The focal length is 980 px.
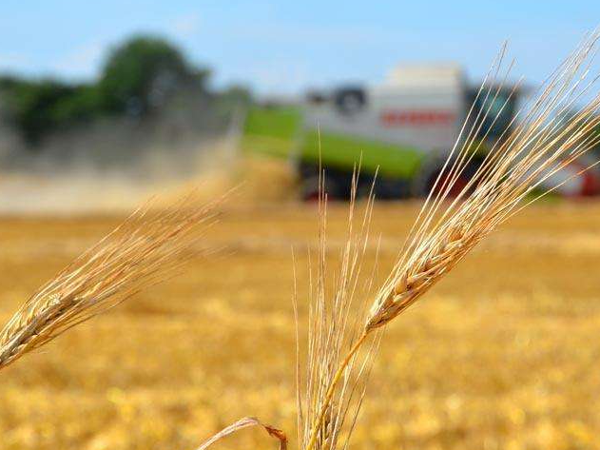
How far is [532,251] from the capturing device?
20204mm

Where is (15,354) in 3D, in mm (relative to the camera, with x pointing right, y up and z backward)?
(-266, -121, -940)

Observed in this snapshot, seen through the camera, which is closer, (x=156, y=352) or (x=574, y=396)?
(x=574, y=396)

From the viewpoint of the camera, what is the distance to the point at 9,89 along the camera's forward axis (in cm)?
4901

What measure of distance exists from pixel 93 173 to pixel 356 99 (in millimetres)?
11587

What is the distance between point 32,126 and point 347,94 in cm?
1809

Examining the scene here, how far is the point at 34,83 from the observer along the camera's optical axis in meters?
49.5

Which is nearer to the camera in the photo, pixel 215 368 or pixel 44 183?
pixel 215 368

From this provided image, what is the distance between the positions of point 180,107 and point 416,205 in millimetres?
17050

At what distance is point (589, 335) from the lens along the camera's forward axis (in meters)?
9.58

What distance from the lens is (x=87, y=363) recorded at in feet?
26.9

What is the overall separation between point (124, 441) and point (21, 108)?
4418 cm

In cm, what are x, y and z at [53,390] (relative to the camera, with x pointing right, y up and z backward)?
(-175, -118, -713)

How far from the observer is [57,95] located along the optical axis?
4947 cm

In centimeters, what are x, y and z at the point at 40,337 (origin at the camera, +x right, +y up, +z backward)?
(-25, -11, -95)

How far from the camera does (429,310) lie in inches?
487

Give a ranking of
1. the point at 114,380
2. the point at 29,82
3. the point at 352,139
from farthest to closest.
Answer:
the point at 29,82 → the point at 352,139 → the point at 114,380

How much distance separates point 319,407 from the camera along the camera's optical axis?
35.6 inches

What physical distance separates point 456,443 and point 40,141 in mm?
42005

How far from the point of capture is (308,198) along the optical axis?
3438 cm

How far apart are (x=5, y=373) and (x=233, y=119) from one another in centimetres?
3104

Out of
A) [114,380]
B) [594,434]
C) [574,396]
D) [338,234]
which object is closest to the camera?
[594,434]

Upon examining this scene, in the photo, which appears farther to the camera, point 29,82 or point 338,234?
point 29,82
